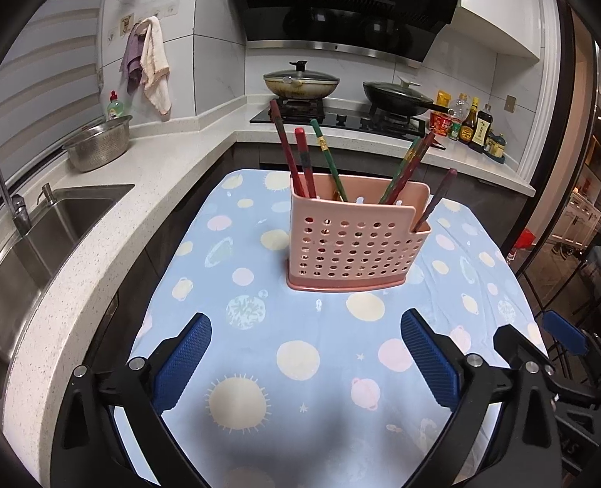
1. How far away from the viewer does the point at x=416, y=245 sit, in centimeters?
About 29.0 cm
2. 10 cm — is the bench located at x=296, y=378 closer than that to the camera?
Nope
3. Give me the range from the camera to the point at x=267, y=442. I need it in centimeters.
About 17.4 cm
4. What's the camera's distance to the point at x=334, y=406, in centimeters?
About 20.9 cm
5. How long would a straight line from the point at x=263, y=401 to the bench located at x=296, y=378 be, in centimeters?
About 4.5 cm
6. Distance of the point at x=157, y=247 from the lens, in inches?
About 15.4 in
